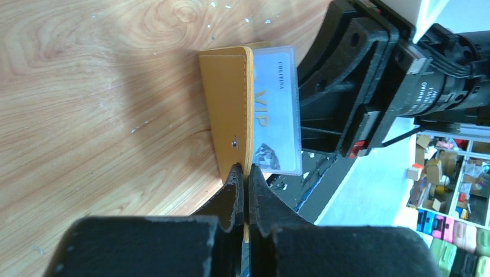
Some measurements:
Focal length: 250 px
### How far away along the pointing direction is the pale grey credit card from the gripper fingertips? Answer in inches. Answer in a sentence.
Looking down the gripper's axis, the fingertips are behind the pale grey credit card by 1.5 inches.

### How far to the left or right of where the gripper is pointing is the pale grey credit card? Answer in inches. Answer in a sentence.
With respect to the gripper tips, the lateral displacement of the pale grey credit card is 0.7 inches to the right.

